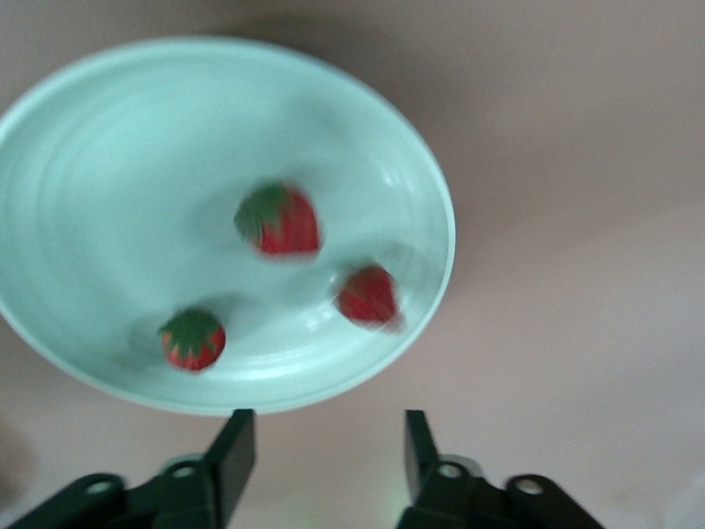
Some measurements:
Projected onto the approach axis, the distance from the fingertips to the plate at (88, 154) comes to 0.6 cm.
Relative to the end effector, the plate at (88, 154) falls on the left.
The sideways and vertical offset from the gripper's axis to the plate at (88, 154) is 9.2 cm to the left and 10.6 cm up.
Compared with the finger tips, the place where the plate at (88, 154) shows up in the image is higher.
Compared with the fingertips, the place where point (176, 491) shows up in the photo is lower.
